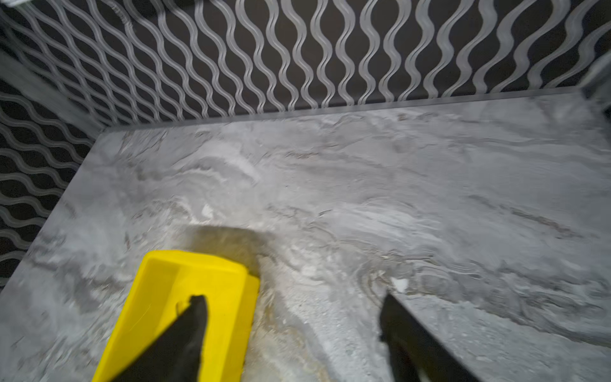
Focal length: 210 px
Q: Does the surface at column 66, row 191 appear closer to the camera than the surface at column 314, row 278 in this picture? Answer yes or no.
A: No
Q: Is the surface at column 254, row 336 in excess of 30 in from the lens? Answer yes or no.
A: No
Q: Tell me the distance between the camera and the surface at column 118, row 244. Roughly is fine.
A: 18 in
Q: Guess how far the surface at column 448, row 111 is from the lens. Roughly is fine.
A: 16 in
